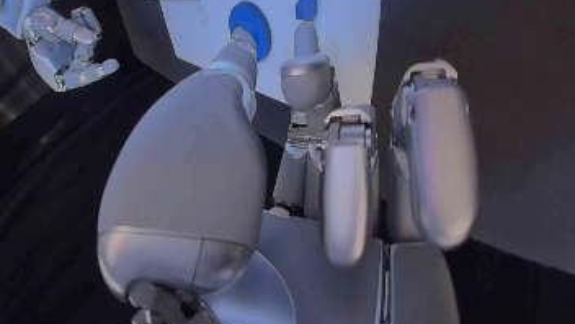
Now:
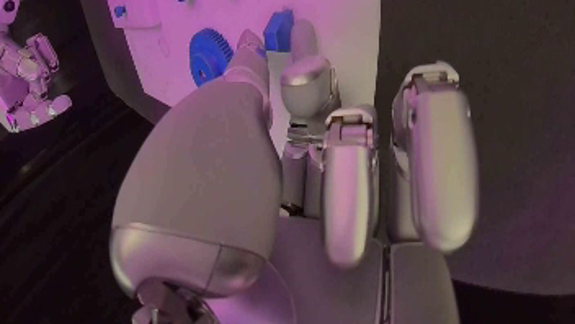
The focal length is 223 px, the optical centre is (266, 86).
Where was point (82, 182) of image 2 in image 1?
[107, 144]
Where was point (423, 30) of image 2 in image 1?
[413, 11]
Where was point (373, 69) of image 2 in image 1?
[376, 38]
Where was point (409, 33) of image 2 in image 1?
[402, 13]
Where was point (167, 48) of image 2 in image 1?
[206, 16]
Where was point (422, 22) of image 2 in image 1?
[411, 5]
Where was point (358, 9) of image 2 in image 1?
out of view
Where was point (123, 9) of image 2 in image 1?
out of view
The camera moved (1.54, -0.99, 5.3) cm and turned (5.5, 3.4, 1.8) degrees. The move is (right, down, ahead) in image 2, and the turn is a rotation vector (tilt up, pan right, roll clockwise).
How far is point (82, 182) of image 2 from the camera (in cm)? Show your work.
Match in image 1: (107, 144)
Lens distortion: too large to triangulate
Estimated depth ≈ 62.1 cm
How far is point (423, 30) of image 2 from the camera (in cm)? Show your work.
Match in image 1: (413, 11)
Lens distortion: too large to triangulate
Estimated depth ≈ 10.6 cm
